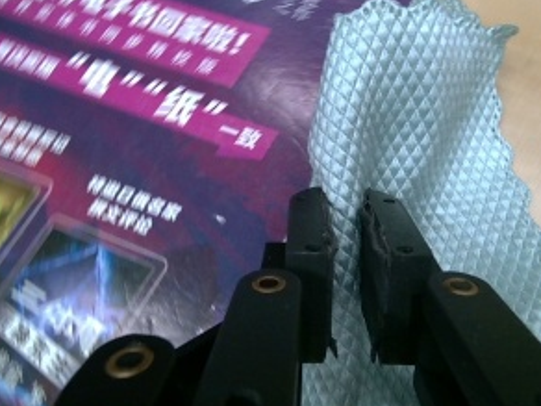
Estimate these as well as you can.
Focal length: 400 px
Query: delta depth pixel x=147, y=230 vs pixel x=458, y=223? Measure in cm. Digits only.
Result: 2.7
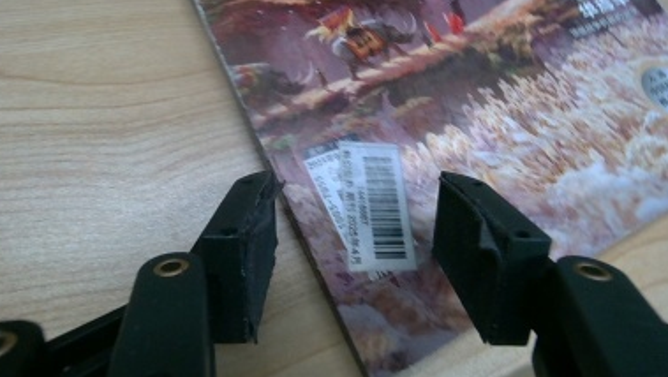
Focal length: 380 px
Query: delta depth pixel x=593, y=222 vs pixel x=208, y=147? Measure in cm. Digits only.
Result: 2.0
